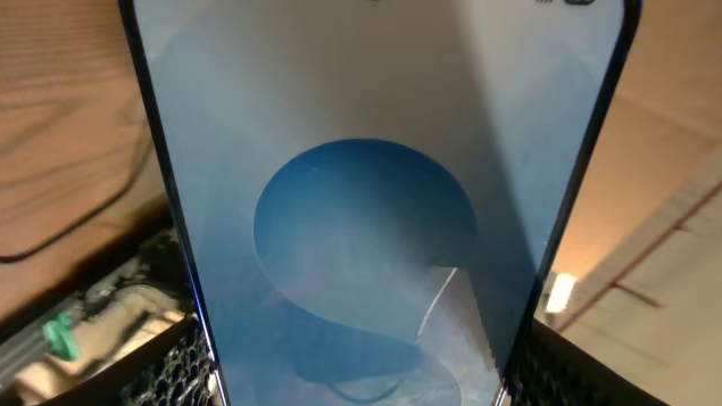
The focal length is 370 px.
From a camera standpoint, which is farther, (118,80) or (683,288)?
(683,288)

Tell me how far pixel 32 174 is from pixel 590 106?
39.6 centimetres

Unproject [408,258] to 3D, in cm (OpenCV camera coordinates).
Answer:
(1.0, 1.2, 7.7)

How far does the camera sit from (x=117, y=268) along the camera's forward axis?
0.439 metres

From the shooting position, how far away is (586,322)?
3.413m

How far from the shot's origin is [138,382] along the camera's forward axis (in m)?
0.067

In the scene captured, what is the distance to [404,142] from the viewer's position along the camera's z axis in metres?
0.067

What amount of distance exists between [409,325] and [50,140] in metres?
0.359

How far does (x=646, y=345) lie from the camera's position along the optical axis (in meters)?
2.663

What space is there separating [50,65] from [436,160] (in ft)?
1.112

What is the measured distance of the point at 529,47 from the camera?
5.9 cm

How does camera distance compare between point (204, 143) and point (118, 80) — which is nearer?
point (204, 143)

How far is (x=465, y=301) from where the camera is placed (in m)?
0.079

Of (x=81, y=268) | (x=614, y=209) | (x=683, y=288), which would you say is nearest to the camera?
(x=81, y=268)

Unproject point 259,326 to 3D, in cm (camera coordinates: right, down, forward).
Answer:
(-2.4, 2.9, 8.7)

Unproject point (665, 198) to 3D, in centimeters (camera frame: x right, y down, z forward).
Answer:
(62.0, -0.9, 74.0)

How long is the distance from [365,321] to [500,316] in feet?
0.097

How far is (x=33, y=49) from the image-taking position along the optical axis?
262mm

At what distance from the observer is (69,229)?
0.370 meters

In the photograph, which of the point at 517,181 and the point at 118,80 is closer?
the point at 517,181

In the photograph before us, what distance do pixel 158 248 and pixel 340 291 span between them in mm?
478

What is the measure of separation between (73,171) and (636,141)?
0.896 metres

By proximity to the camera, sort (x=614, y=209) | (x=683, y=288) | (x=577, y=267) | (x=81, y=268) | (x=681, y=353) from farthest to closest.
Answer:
(x=683, y=288), (x=681, y=353), (x=577, y=267), (x=614, y=209), (x=81, y=268)
